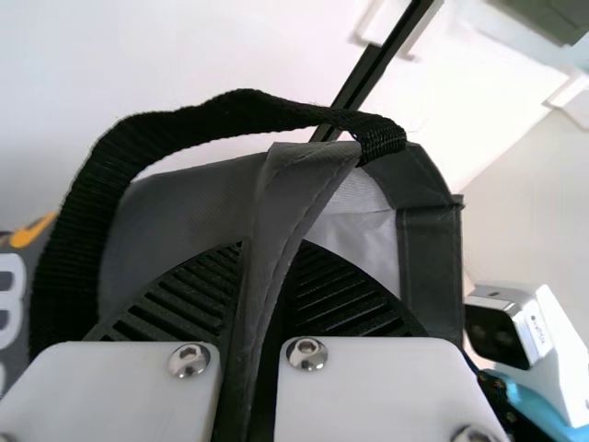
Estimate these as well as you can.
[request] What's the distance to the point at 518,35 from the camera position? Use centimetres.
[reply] 71.1 cm.
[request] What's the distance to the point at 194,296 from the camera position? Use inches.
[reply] 3.7 in.
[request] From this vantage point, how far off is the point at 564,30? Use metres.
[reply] 0.759 m.
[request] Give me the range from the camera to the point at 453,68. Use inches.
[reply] 17.2 in.
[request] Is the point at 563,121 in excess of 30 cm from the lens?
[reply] Yep.
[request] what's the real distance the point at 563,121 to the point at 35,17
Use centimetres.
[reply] 78.3 cm.
